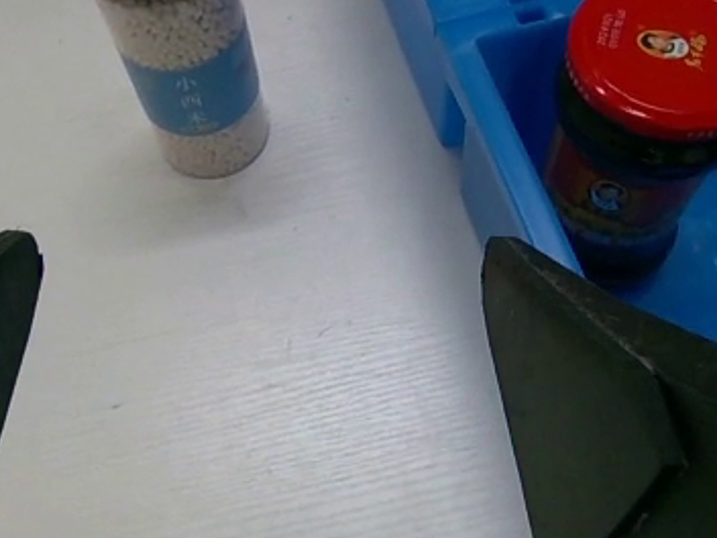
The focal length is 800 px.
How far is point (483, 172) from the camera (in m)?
0.330
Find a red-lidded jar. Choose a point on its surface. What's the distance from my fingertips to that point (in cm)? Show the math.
Where the fingertips would meet: pixel (255, 252), depth ≈ 14.9 cm
Red-lidded jar: pixel (669, 78), depth ≈ 25.1 cm
Forward = object depth − fingertip depth = 25.1 − 14.9 = 10.2 cm
Right of the fingertips ≈ 12.7 cm
Down from the fingertips ≈ -4.3 cm
Straight-line distance = √(forward² + right² + down²) = √(10.2² + 12.7² + (-4.3)²) = 16.8 cm
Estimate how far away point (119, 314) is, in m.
0.381
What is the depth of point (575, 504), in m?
0.100
